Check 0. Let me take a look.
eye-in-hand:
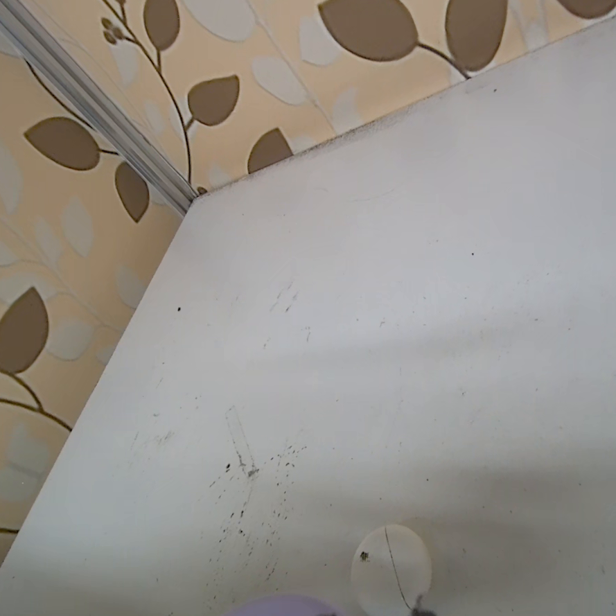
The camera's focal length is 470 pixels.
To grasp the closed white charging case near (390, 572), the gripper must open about 4.5 cm.
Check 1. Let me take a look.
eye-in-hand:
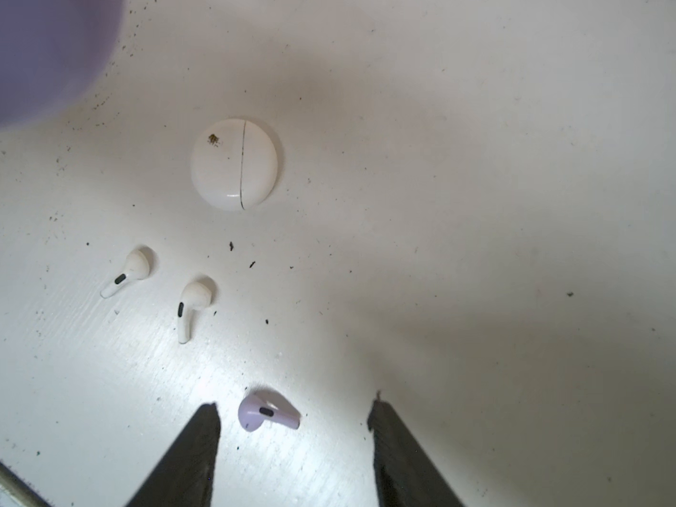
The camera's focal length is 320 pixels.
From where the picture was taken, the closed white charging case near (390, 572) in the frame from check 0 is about 26.4 cm away.
